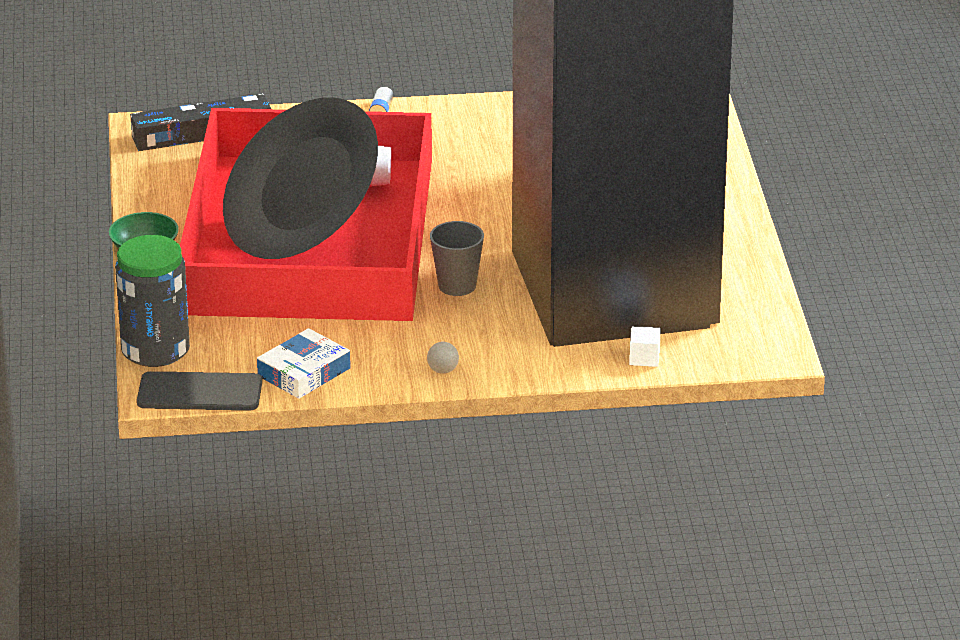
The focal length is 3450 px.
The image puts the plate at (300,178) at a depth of 4.50 meters.
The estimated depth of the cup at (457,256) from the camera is 4.40 meters.
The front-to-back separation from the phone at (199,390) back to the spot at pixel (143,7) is 2.23 meters.
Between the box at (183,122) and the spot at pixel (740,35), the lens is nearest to the box at (183,122).
